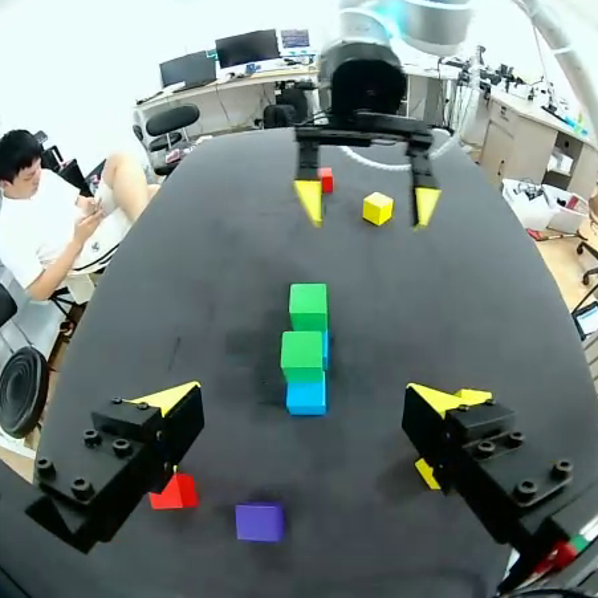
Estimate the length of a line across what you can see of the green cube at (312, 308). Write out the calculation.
Physical span ≈ 3.0 cm
Edges: (289, 308), (326, 308)
Span in the image = 326 - 289 = 37 px
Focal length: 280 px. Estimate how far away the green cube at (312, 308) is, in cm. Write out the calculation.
Depth = focal length × physical span / span in the image = 280 × 3.0 / 37 = 22.7 cm
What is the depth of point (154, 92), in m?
2.15
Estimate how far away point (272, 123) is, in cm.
205.3
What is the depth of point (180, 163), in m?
0.59
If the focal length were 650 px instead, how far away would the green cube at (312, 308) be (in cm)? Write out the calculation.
Depth = focal length × physical span / span in the image = 650 × 3.0 / 37 = 52.7 cm
